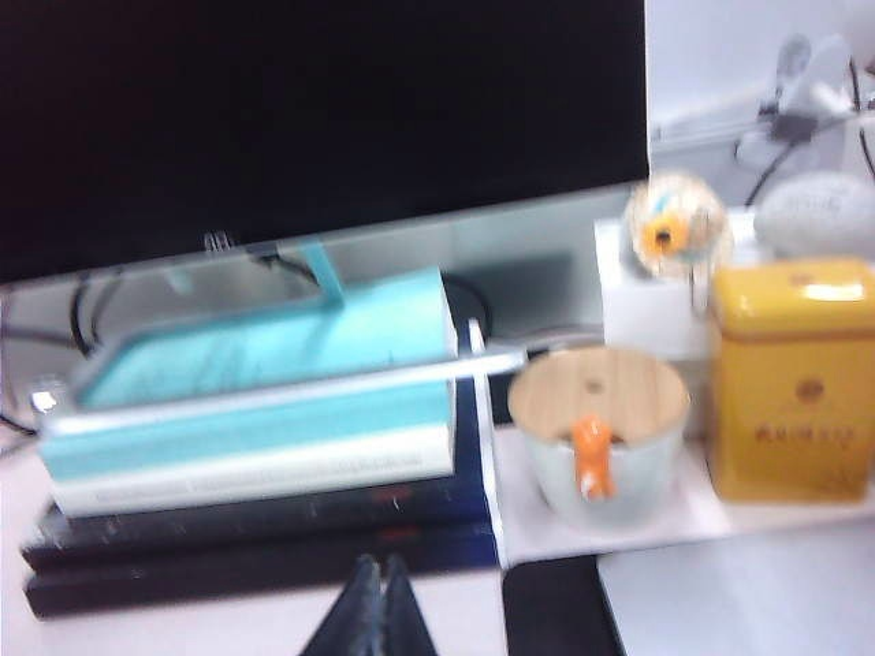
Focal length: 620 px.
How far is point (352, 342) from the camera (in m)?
0.440
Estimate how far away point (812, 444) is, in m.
0.353
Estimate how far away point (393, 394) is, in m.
0.378
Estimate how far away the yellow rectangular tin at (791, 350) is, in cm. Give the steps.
True size ~ 14.5 cm
Edges: (791, 260), (791, 503)
Size in the image = 503 - 260 = 243 px
Depth = focal length * true size / size in the image = 620 * 14.5 / 243 = 37.0 cm
